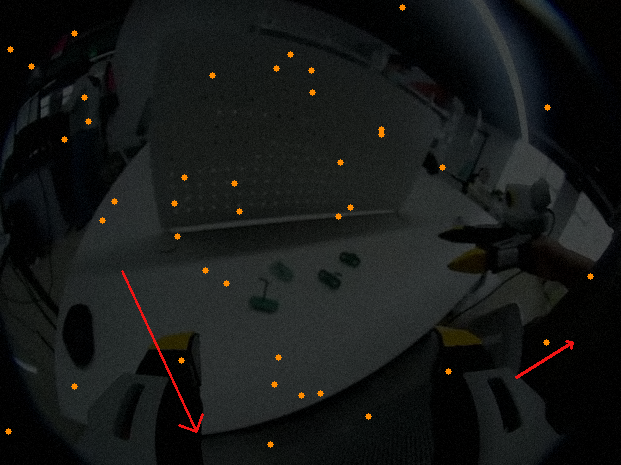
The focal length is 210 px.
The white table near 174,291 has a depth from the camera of 25.7 centimetres.
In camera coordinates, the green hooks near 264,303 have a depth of 28.5 centimetres.
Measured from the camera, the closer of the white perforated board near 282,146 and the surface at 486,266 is the surface at 486,266.
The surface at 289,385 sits 20.5 centimetres from the camera.
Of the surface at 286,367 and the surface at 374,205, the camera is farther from the surface at 374,205.
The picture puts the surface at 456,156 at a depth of 371.9 centimetres.
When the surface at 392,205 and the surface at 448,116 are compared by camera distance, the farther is the surface at 448,116.
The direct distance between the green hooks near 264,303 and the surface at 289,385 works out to 12.4 centimetres.
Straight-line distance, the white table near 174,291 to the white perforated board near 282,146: 31.0 centimetres.
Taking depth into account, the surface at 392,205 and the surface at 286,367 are 58.9 centimetres apart.
